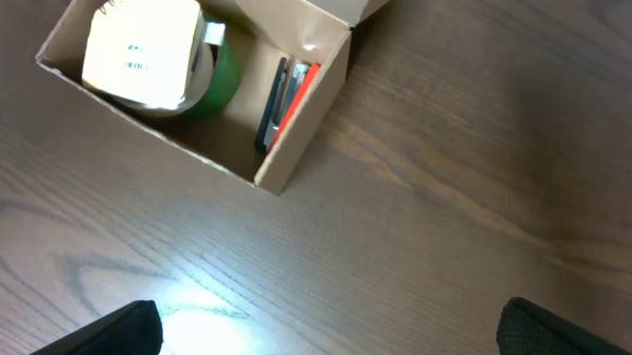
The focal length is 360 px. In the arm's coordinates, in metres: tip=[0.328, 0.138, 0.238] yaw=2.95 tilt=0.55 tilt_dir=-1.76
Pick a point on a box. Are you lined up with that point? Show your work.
Box: pixel (276, 27)
Where the gripper would land: (328, 263)
Offset right in the picture ≈ -0.048 m
Offset up in the picture ≈ 0.209 m
Picture right, in the arm's axes = (cos(yaw), sin(yaw)) = (cos(2.95), sin(2.95)) = (-0.982, 0.190)
Picture up, in the arm's axes = (-sin(yaw), cos(yaw)) = (-0.190, -0.982)
Move = offset right × picture right + offset up × picture up = -0.048 × (-0.982, 0.190) + 0.209 × (-0.190, -0.982) = (0.007, -0.214) m
Goal = tip + move = (0.328, 0.138) + (0.007, -0.214) = (0.335, -0.076) m
Distance to move = √(0.007² + (-0.214)²) = 0.214 m
Lined up (within 0.02 m)? 0.214 ≥ 0.02, so no
